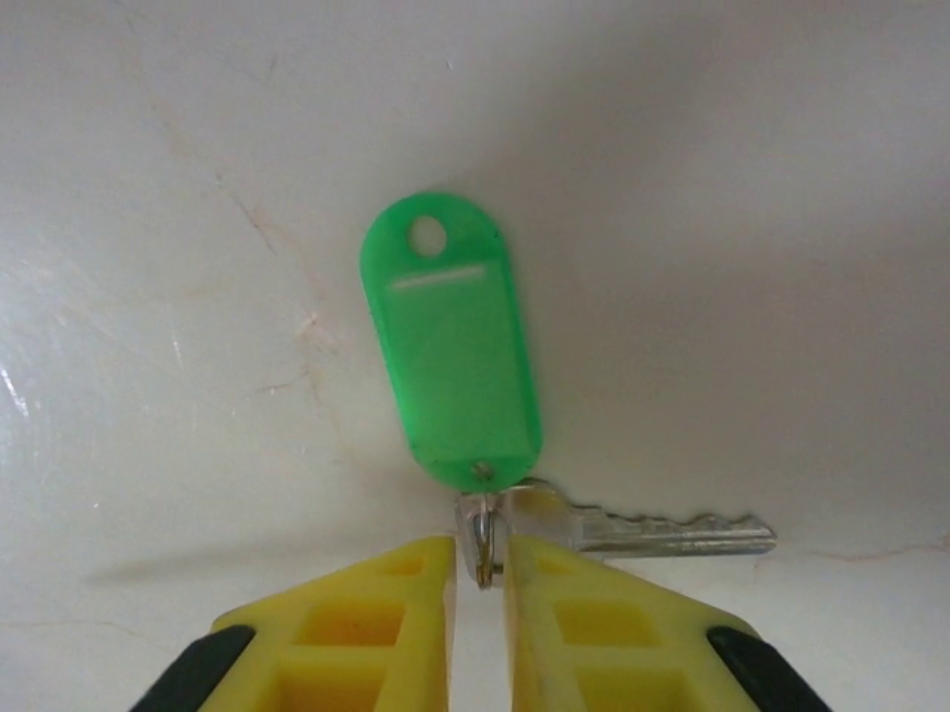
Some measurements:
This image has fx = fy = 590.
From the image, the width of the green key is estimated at 0.022 meters.
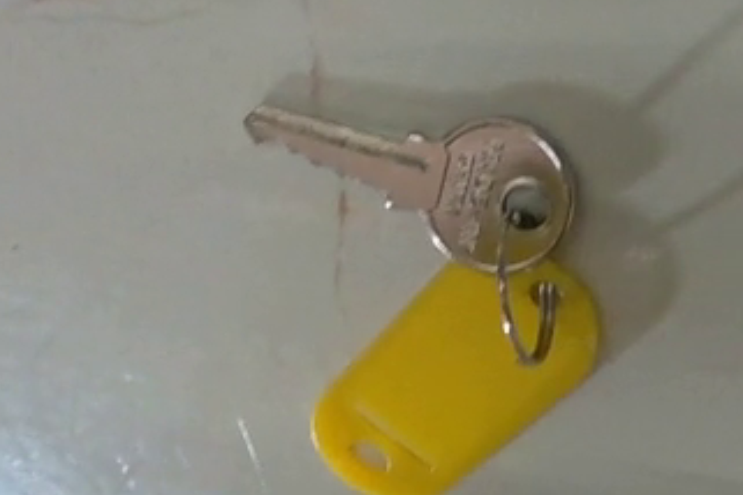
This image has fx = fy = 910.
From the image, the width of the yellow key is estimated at 0.022 meters.
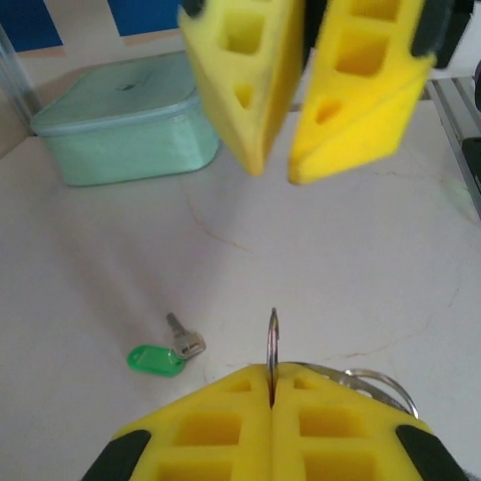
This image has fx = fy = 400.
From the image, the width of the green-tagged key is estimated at 0.022 meters.
